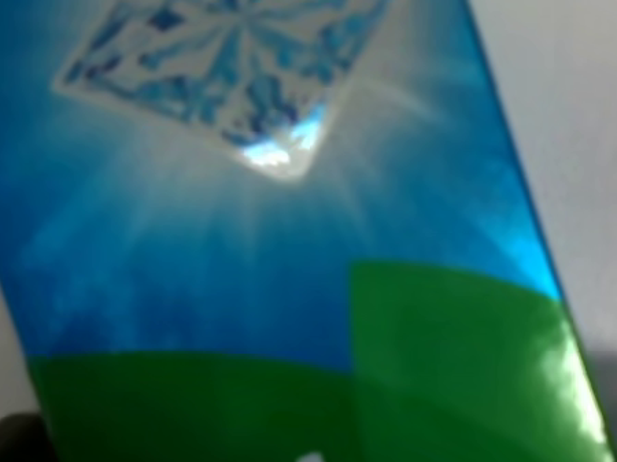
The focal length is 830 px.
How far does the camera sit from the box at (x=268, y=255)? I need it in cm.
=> 8.4 cm
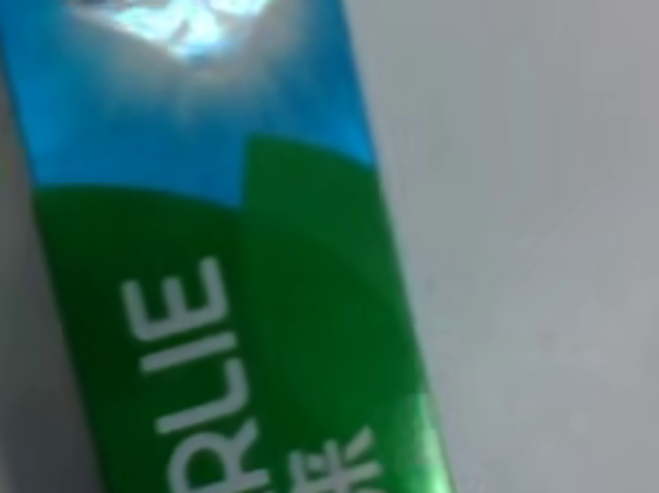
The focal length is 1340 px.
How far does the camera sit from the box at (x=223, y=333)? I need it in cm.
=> 19.6 cm
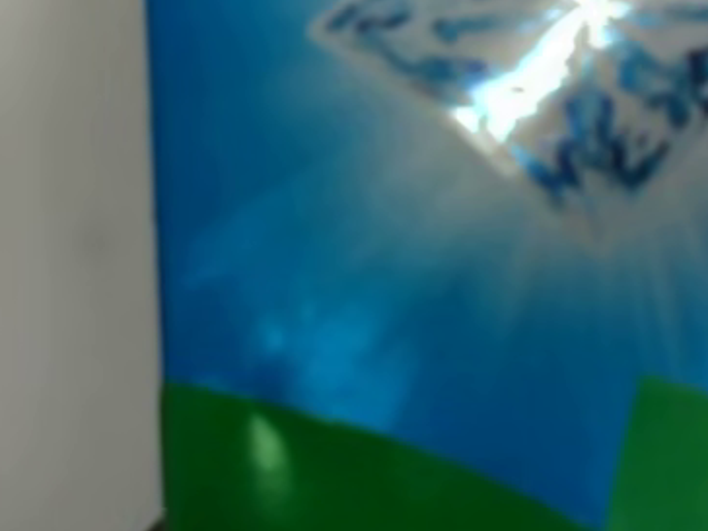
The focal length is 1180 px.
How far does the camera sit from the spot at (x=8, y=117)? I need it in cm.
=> 11.7 cm
